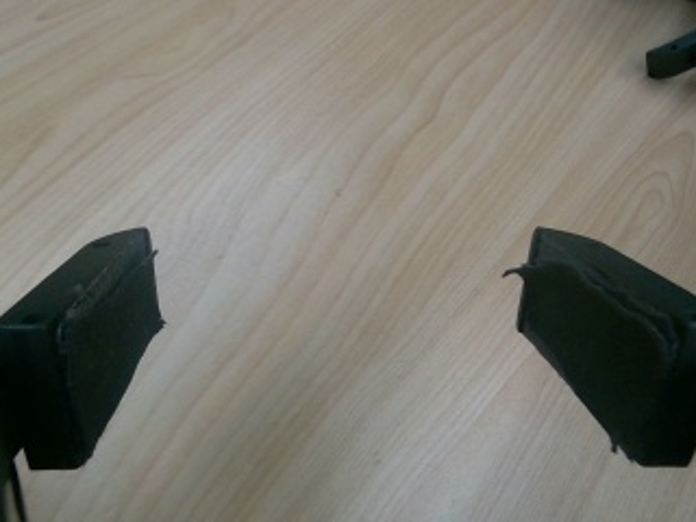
Operator: Quick one: depth of pixel column 55, row 88? Answer in cm. Number only.
Robot: 21.7
Operator: Quick one: depth of pixel column 512, row 492? Answer in cm. Number only.
Robot: 17.9
Operator: Quick one: depth of pixel column 483, row 162? Answer in cm. Number only.
Robot: 24.2
Operator: Quick one: depth of pixel column 627, row 373? Answer in cm. Number only.
Robot: 7.5
Operator: Quick one: depth of pixel column 146, row 494? Answer in cm. Number only.
Robot: 15.5
Operator: Quick one: depth of pixel column 38, row 133? Answer in cm. Number only.
Robot: 20.4
